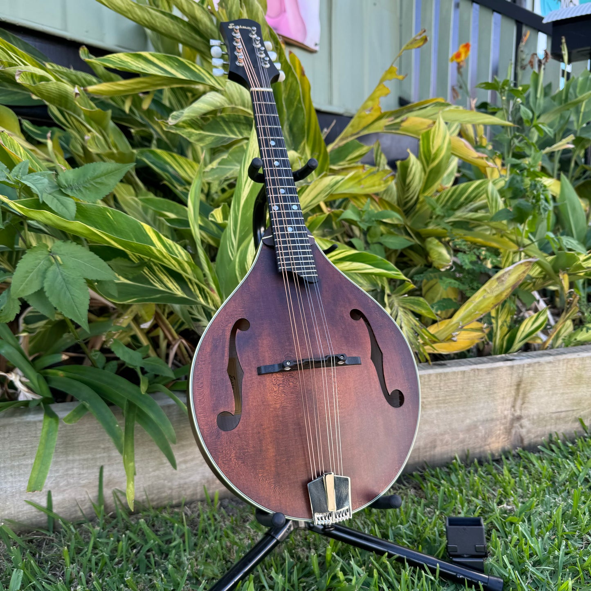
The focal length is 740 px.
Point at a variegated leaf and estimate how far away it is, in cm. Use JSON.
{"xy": [159, 67], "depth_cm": 118.9}
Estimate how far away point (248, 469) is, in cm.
84.2
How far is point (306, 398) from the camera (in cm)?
88.0
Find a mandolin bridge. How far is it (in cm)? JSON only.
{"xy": [309, 363], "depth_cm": 88.2}
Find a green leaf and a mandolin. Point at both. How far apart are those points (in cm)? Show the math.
Green leaf: at (238, 227), depth ≈ 108.3 cm
Mandolin: at (298, 352), depth ≈ 88.7 cm
Gap in the image plane ≈ 18.8 cm
Depth gap = 108.3 - 88.7 = 19.6 cm
Distance = √(gap in the image plane² + depth gap²) = √(18.8² + 19.6²) = 27.2 cm
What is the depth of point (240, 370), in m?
0.86
